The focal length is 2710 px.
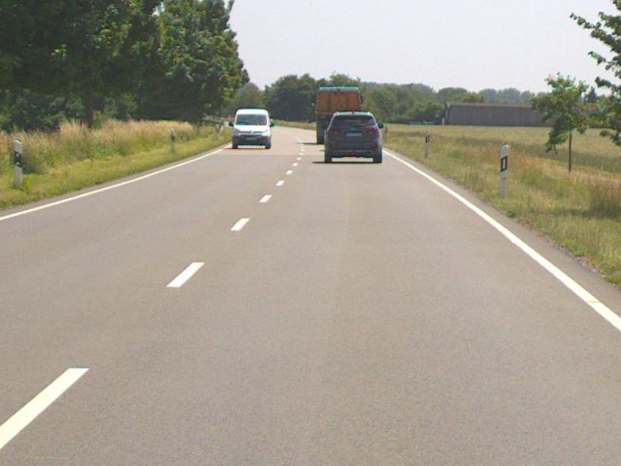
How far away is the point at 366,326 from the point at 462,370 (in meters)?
3.17

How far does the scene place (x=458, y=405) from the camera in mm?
14567

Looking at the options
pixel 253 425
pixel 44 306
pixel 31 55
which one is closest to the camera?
pixel 253 425

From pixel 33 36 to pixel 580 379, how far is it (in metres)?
49.1

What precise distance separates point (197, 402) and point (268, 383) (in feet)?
3.39

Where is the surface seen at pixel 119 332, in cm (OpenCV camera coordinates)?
(-133, 69, 1904)

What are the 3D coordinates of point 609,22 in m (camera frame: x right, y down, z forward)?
(5.00, -3.49, 45.22)

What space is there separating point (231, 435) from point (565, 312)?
331 inches

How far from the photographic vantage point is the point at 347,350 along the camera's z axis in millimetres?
17772

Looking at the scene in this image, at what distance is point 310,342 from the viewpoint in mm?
18432

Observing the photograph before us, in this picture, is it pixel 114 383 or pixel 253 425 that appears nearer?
pixel 253 425

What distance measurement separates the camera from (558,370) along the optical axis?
54.3 ft

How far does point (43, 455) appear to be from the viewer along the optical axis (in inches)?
492

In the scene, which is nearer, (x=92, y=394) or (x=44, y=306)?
(x=92, y=394)

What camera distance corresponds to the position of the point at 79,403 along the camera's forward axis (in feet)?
47.7

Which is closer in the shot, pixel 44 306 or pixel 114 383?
pixel 114 383

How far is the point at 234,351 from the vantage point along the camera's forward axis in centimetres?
1774

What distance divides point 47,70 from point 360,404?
50.4m

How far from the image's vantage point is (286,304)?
22.1m

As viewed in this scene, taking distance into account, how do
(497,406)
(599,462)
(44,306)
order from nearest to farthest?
(599,462), (497,406), (44,306)

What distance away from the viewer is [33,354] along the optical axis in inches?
691

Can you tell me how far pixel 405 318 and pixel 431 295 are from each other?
8.66 feet

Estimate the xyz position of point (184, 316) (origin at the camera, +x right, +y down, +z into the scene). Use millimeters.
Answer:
(-972, 638, 20913)
